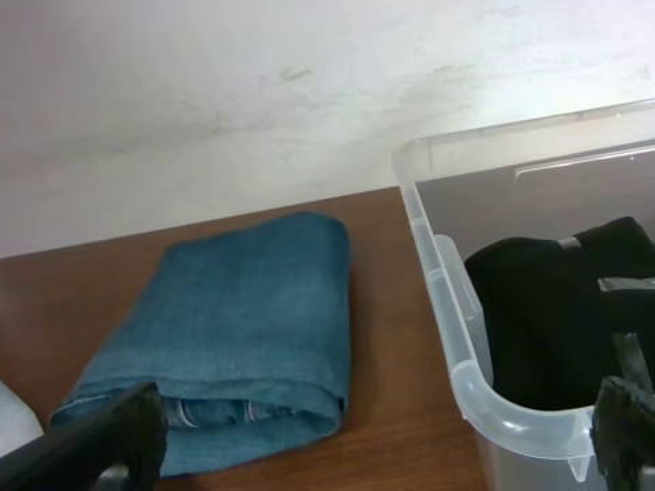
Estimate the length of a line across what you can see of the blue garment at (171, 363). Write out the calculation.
Physical size ≈ 19.3 cm
Edge pixels: (74, 389), (349, 317)
Apparent size = √((349 − 74)² + (389 − 317)²) = 284 px
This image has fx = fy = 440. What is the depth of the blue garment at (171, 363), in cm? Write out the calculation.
Distance = focal length × physical size / apparent size = 440 × 19.3 / 284 = 29.9 cm
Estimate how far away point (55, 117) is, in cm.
55.5
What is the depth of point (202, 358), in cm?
29.9
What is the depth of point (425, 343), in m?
0.352
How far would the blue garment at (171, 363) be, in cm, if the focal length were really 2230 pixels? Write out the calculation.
Distance = focal length × physical size / apparent size = 2230 × 19.3 / 284 = 151.5 cm
